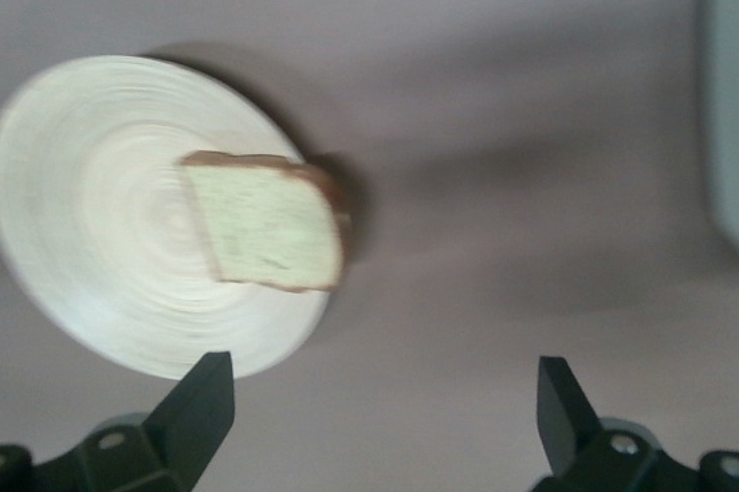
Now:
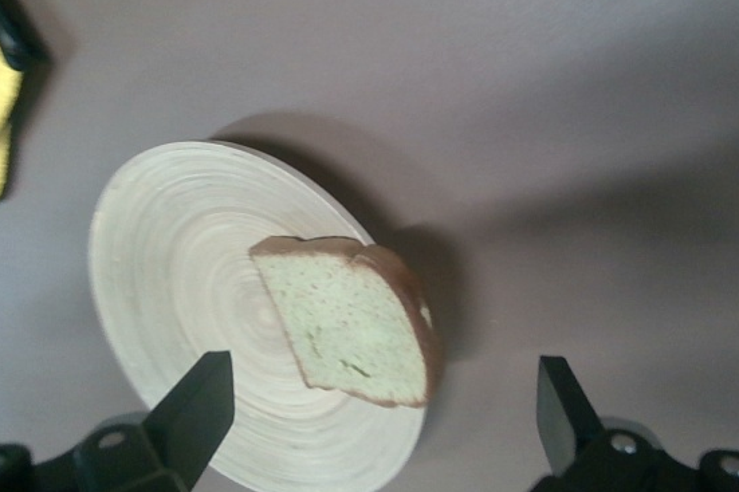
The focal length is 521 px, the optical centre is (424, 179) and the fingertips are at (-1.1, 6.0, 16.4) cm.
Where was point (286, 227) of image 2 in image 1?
[216, 143]
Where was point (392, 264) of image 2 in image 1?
[324, 179]
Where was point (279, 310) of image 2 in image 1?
[202, 214]
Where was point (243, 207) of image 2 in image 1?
[174, 122]
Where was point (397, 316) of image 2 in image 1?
[324, 219]
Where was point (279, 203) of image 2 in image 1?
[214, 121]
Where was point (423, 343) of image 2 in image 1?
[343, 240]
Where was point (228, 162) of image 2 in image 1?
[170, 81]
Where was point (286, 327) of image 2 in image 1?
[207, 230]
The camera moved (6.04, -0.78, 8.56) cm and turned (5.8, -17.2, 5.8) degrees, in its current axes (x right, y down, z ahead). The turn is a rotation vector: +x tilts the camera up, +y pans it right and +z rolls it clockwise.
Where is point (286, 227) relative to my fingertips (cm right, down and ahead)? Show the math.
In image 1: (216, 143)
Lens distortion: small
Corrected for the turn = (216, 143) rotated by (-5.8, 17.2, -5.8) degrees = (383, 209)
Shift in x = 383 - 286 = 97 px
Pixels from centre = 383 - 424 = -41 px
Depth = (focal length × move right - pixels from centre × move ahead) / shift = (521 × 6.04 - (-41) × 8.56) / 97 = (3146.84 - (-350.96)) / 97 = 3497.8 / 97 = 36.1 cm
Right of the camera = (x - centre x) × depth / focal length = (286 - 424) × 36.1 / 521 = -9.6 cm
Down from the camera = (y - centre y) × depth / focal length = (227 - 179) × 36.1 / 521 = 3.3 cm
From the fingertips = (right, down, depth) - fingertips = (-9.6, 3.3, 36.1) - (-1.1, 6.0, 16.4) = (-8.5, -2.7, 19.7) cm
Between the fingers? no
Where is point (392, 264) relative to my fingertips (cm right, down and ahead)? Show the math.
In image 1: (324, 179)
Lens distortion: small
Corrected for the turn = (324, 179) rotated by (-5.8, 17.2, -5.8) degrees = (485, 234)
Shift in x = 485 - 392 = 93 px
Pixels from centre = 485 - 424 = 61 px
Depth = (focal length × move right - pixels from centre × move ahead) / shift = (521 × 6.04 - 61 × 8.56) / 93 = (3146.84 - 522.16) / 93 = 2624.68 / 93 = 28.2 cm
Right of the camera = (x - centre x) × depth / focal length = (392 - 424) × 28.2 / 521 = -1.7 cm
Down from the camera = (y - centre y) × depth / focal length = (264 - 179) × 28.2 / 521 = 4.6 cm
From the fingertips = (right, down, depth) - fingertips = (-1.7, 4.6, 28.2) - (-1.1, 6.0, 16.4) = (-0.6, -1.4, 11.8) cm
Between the fingers? no
